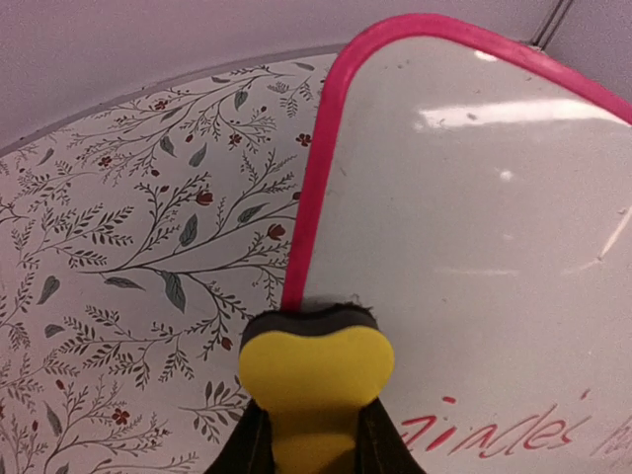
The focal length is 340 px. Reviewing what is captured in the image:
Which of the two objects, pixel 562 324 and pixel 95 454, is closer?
pixel 562 324

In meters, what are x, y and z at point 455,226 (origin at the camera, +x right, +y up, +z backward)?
(0.037, 0.002, -0.082)

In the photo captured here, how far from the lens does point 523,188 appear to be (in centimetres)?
7.6

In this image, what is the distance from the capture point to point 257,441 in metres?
0.07

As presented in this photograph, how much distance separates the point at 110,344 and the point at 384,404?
0.23m

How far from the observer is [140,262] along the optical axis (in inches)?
10.35

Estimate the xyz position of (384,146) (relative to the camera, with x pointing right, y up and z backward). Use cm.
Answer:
(1.7, 2.0, -7.6)

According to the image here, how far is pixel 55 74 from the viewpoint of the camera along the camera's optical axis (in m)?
0.28

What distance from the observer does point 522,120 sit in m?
0.07

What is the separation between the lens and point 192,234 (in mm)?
279

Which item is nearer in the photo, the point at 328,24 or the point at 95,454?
the point at 95,454

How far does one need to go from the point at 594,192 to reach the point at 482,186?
3.9 cm

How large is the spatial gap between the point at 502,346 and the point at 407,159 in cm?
7.1

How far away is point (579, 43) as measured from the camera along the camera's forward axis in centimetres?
48.5

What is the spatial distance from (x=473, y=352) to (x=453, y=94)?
7.9 cm

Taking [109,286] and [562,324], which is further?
[109,286]

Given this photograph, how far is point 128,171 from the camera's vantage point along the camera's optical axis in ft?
0.99
